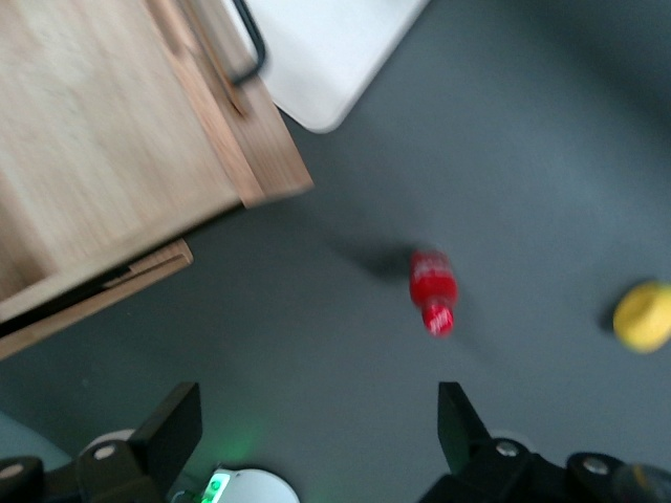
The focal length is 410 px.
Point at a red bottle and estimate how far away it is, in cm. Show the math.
Pixel: (434, 292)
Edges: (410, 293), (457, 293)
Apparent size = 457 - 410 = 47 px
Actual size ≈ 4.9 cm
Distance = focal length × actual size / apparent size = 410 × 4.9 / 47 = 42.7 cm
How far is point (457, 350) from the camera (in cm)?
57.6
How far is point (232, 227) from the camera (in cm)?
58.2
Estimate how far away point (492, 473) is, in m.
0.088
